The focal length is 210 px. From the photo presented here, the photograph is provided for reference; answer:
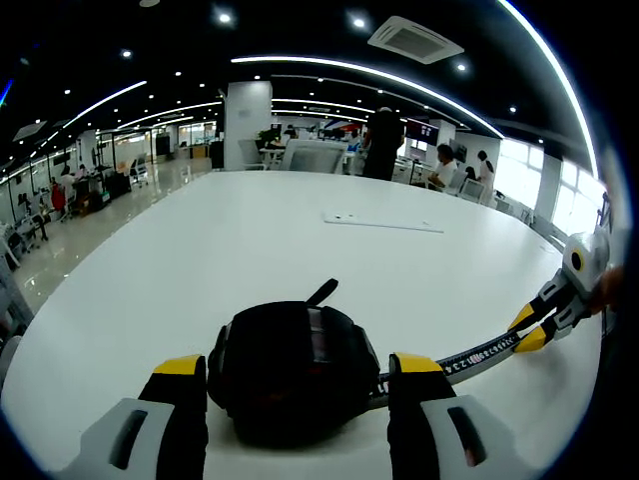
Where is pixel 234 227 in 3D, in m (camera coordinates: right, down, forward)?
(-0.129, -0.045, 0.345)

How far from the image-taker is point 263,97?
12.994 feet

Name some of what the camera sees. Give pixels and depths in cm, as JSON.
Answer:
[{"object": "black tape measure", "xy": [291, 345], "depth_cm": 7.4}]

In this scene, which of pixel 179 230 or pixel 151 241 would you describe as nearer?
pixel 151 241

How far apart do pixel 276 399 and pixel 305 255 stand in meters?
0.223

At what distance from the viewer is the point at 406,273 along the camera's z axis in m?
0.271

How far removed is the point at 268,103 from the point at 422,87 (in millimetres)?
3655

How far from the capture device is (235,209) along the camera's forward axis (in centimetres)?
42.2

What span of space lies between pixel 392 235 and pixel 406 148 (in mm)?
5747

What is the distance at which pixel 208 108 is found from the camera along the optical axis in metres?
4.348

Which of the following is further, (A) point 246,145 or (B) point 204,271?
(A) point 246,145

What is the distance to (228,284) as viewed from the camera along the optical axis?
221 mm

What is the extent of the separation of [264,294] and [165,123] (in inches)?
271.30

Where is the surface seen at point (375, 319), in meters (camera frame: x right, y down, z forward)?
(0.066, 0.065, 0.197)

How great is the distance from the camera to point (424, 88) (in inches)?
123.92

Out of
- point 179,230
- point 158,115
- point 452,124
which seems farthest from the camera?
point 452,124

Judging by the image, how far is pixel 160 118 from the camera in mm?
4037

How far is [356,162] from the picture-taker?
3171mm
